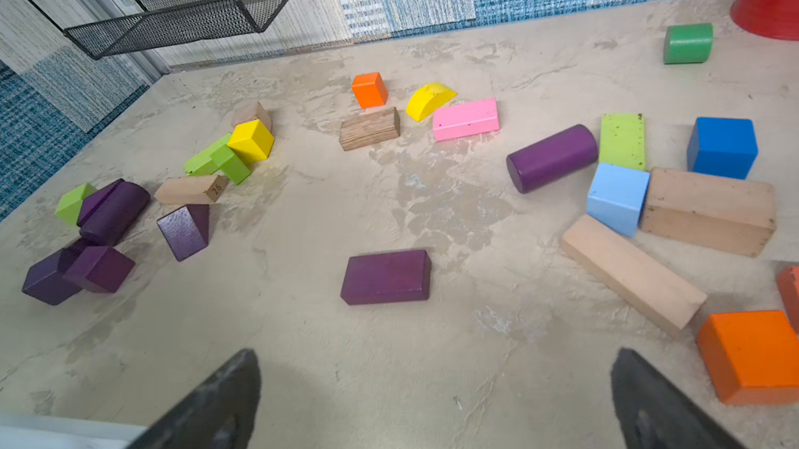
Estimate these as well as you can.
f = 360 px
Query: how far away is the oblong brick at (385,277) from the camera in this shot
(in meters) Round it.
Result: 0.24
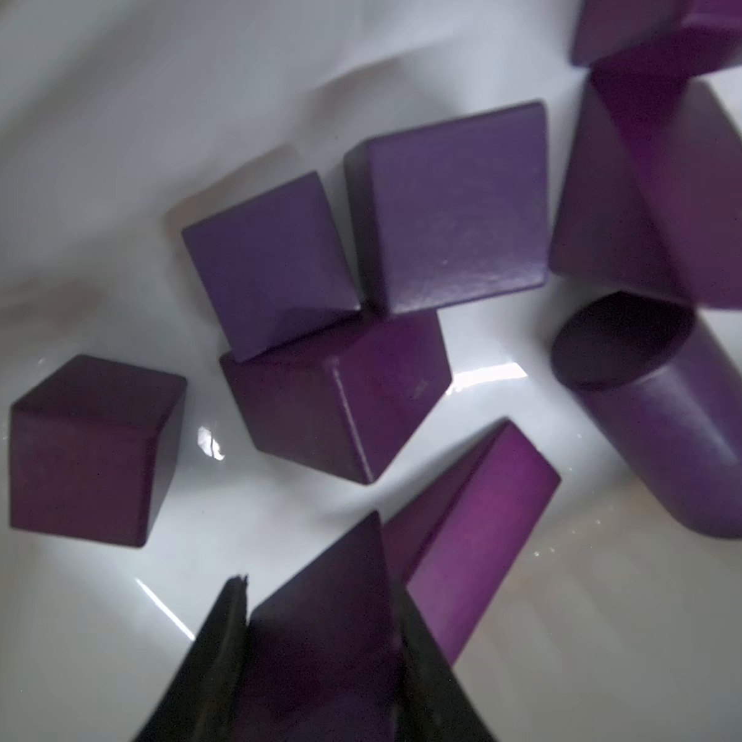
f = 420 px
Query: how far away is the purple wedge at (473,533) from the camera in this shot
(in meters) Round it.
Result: 0.11
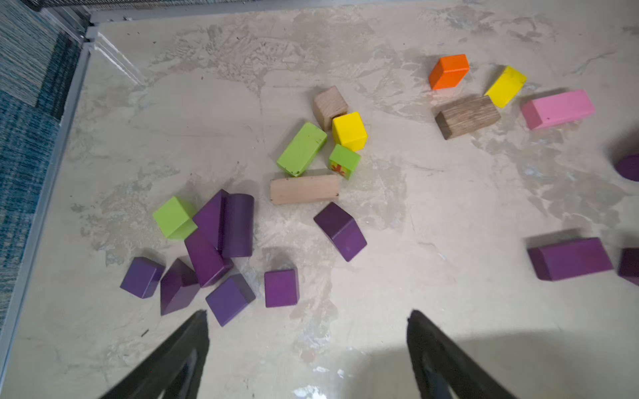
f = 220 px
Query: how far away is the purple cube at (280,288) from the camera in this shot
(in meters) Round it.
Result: 0.20
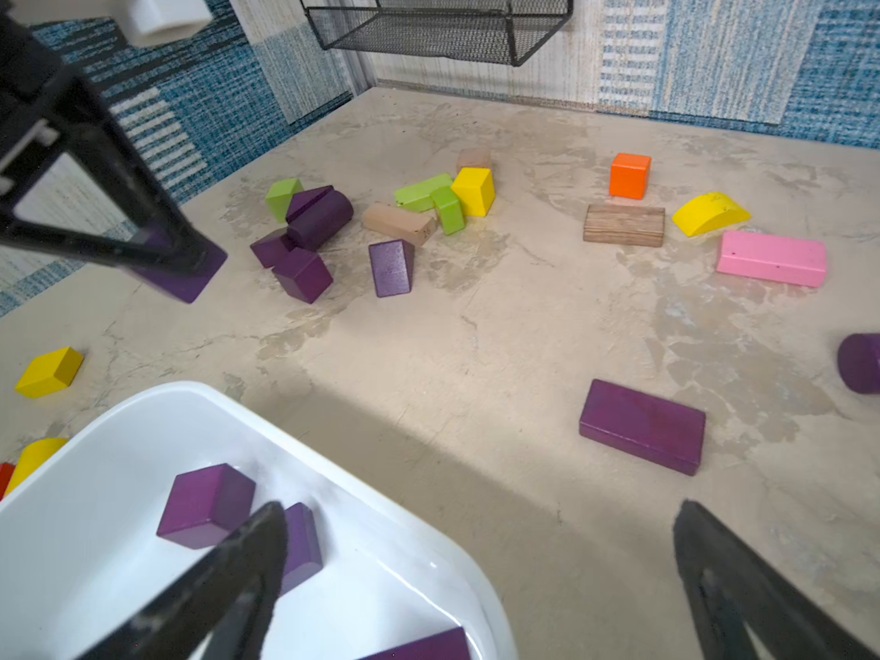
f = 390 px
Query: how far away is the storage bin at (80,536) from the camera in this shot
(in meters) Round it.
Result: 0.20
